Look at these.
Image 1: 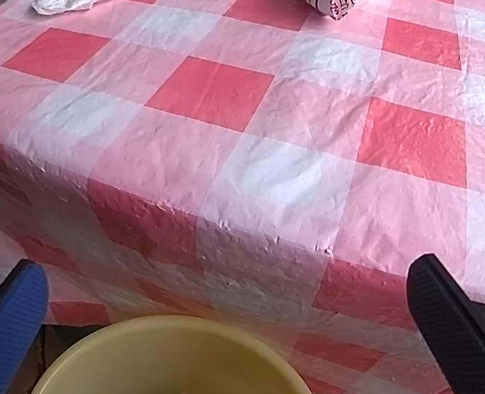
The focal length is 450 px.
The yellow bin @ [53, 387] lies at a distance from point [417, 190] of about 28.8 centimeters.
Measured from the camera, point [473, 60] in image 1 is 27.0 centimeters away.
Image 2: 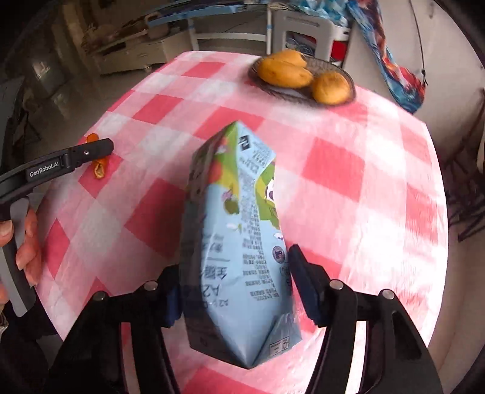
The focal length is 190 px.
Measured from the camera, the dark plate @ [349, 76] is 19.8 centimeters away.
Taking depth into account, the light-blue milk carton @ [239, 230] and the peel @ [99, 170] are 18.6 centimeters apart.
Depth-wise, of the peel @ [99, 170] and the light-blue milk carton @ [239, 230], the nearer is the light-blue milk carton.
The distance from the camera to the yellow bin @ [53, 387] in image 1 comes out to 30.1 centimeters.
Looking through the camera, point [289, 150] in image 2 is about 16.9 centimeters away.
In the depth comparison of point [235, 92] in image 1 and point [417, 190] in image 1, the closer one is point [417, 190] in image 1.
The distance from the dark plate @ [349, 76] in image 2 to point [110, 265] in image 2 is 37.7 centimeters.
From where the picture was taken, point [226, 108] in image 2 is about 19.9 centimeters away.
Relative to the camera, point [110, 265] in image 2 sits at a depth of 12.6 centimeters.
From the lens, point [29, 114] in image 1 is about 22.4 centimeters away.
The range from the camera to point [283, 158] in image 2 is 16.5 centimeters.
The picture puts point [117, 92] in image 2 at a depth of 110.6 centimeters.
